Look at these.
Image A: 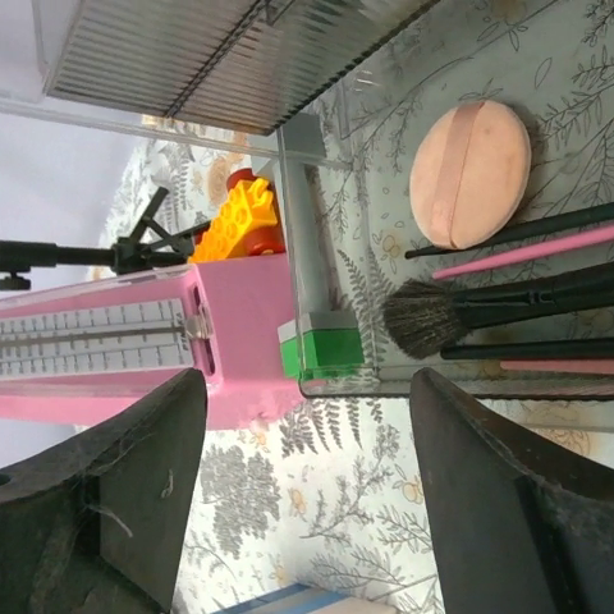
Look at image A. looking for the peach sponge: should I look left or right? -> Right.
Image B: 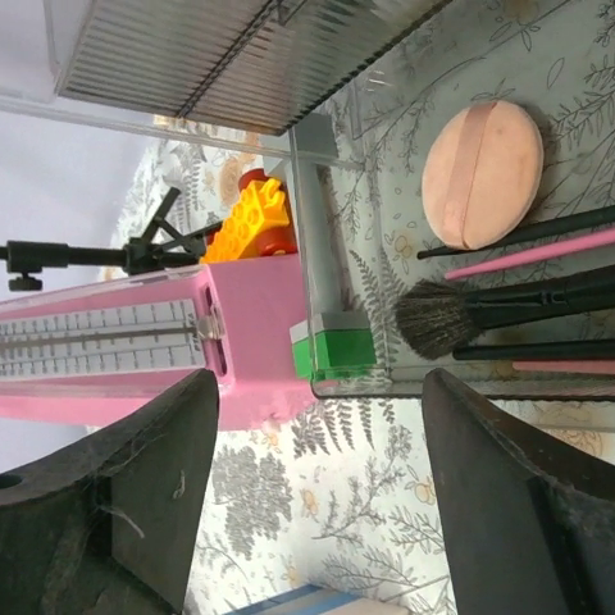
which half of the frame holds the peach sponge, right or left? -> Right.
